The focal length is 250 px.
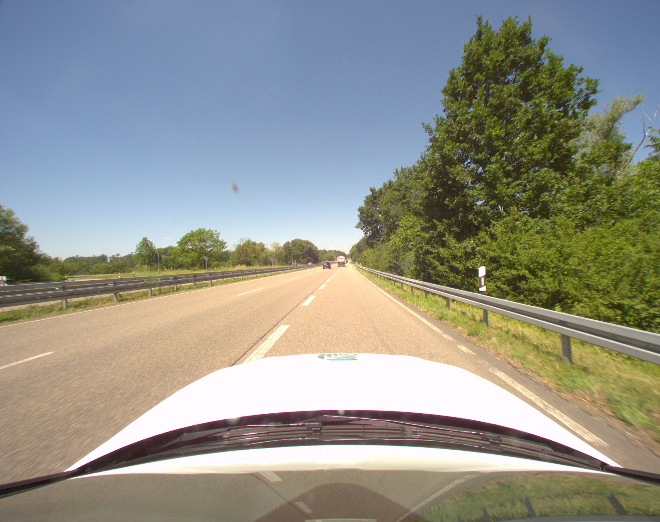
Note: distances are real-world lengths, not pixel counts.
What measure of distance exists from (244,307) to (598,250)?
10.5m

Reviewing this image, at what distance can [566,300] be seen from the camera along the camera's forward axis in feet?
19.9

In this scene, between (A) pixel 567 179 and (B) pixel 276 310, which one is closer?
(B) pixel 276 310

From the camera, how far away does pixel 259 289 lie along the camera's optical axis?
15.5 metres

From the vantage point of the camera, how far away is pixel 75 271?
77.8 m

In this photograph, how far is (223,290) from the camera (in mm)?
15205

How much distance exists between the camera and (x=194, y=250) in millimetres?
51914

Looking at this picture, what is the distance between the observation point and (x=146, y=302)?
424 inches

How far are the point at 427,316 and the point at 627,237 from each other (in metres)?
5.87

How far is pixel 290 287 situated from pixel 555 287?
13.1 m

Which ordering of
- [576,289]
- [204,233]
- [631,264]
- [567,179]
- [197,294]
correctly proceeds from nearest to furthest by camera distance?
[631,264], [576,289], [567,179], [197,294], [204,233]

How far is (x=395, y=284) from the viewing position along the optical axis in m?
16.5

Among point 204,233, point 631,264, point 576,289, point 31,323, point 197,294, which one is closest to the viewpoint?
point 631,264

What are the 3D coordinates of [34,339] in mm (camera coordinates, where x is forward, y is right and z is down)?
(5442, -6622, 1727)

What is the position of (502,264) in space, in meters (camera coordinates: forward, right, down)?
(8.13, 5.51, 0.16)

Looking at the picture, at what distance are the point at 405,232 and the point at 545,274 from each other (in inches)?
493

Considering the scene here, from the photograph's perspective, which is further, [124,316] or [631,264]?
[124,316]

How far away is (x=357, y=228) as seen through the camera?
38211mm

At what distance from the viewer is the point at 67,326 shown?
6.49 m

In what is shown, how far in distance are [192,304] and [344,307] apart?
6.21m

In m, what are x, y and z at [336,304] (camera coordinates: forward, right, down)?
(9.12, 0.06, 1.65)

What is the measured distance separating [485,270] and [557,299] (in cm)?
222

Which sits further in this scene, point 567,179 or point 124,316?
point 567,179
